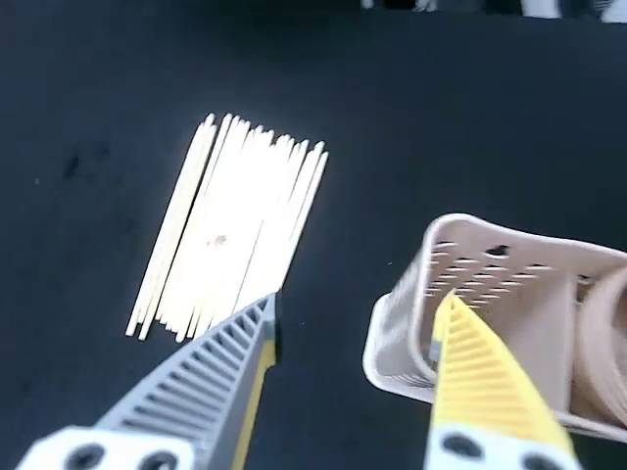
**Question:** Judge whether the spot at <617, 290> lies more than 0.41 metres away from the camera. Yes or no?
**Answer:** No

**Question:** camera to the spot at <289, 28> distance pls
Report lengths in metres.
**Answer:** Around 0.448 metres

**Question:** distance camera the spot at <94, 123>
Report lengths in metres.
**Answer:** Around 0.411 metres

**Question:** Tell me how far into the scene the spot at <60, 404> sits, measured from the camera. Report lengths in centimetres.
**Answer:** Around 32.6 centimetres

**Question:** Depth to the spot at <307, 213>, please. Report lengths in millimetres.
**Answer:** Around 377 millimetres

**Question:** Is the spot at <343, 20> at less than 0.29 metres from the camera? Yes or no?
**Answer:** No

